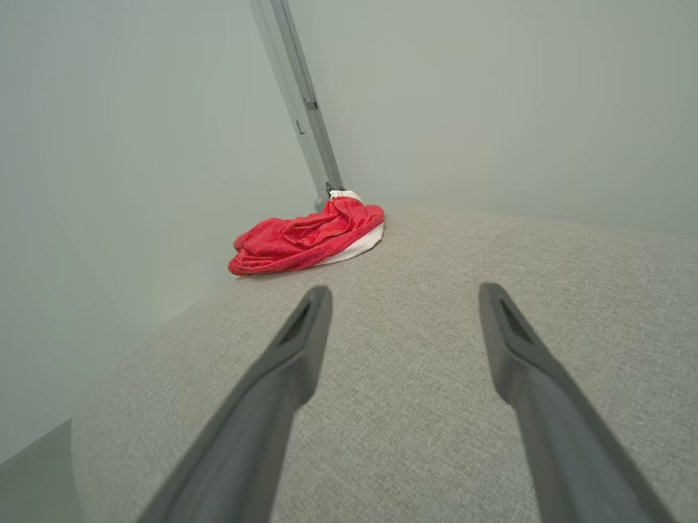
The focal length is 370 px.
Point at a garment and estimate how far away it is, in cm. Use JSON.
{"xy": [305, 236], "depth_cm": 47.4}
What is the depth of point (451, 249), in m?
0.406
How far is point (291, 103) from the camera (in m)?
0.985
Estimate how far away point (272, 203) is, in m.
0.998
